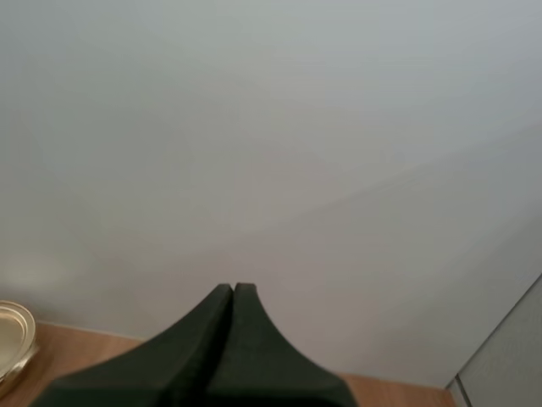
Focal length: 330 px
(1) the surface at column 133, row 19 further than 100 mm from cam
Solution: Yes.
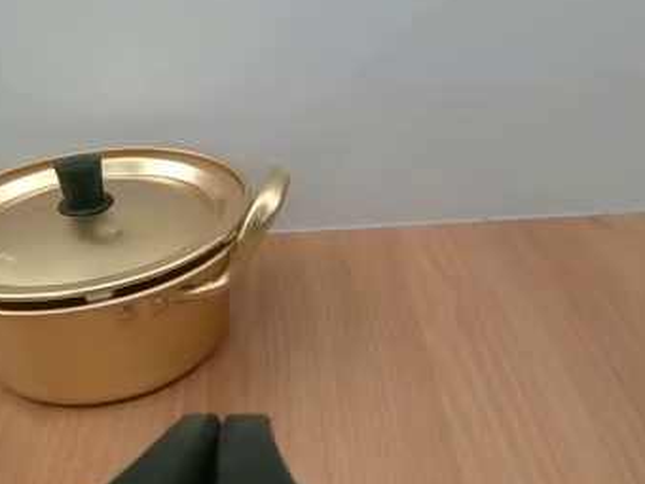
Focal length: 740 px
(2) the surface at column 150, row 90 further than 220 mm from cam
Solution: Yes.
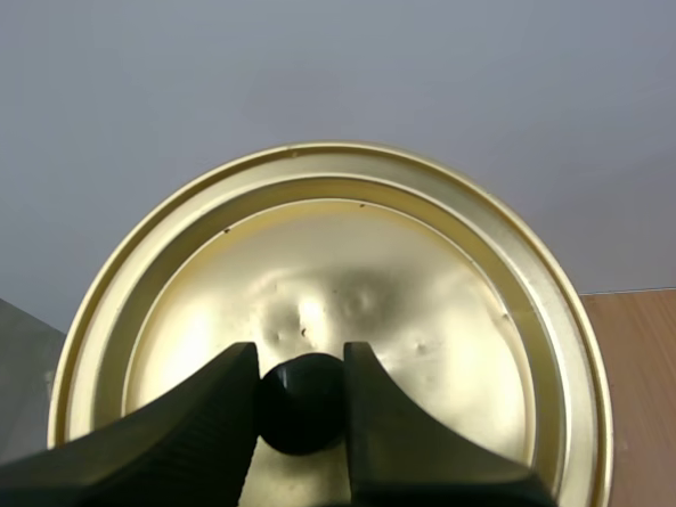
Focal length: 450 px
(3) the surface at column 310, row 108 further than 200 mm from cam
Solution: Yes.
